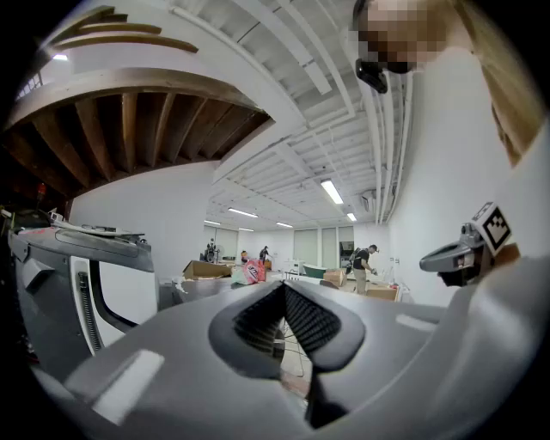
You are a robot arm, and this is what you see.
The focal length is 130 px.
Prompt: What is the distance between the camera and pixel (381, 184)? Answer in a sentence.
Response: I'd estimate 232cm.

Prompt: Please compute the straight-line distance between pixel (271, 198) and pixel (371, 235). Answer in a sentence.
Response: They're about 421cm apart.

Prompt: Guess how far pixel (332, 277) is from the lens. Tell me briefly.
Response: Looks like 433cm.

Prompt: distance pixel (351, 235) and pixel (332, 277)
Tell me briefly.
Response: approx 192cm

Prompt: What is the direct line distance between pixel (210, 218) and pixel (160, 183)? Tell me briefly.
Response: About 409cm, straight-line.

Prompt: Pixel (160, 183) is it farther from camera than pixel (371, 235)? (yes/no)
Response: no

Prompt: Tell me the distance from the camera to pixel (351, 235). Answer in a sentence.
Response: I'd say 496cm.

Prompt: how far away is pixel (271, 198) from the camera in this shot
Answer in a sentence.
Response: It's 377cm away.

